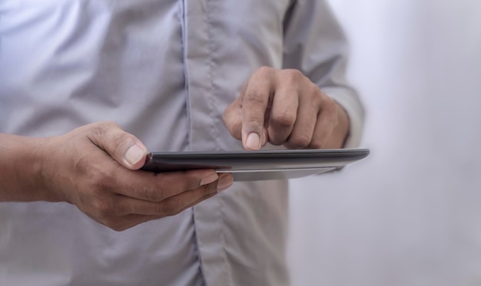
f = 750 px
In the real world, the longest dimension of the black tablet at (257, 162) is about 0.195 m.
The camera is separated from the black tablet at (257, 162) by 0.638 m.
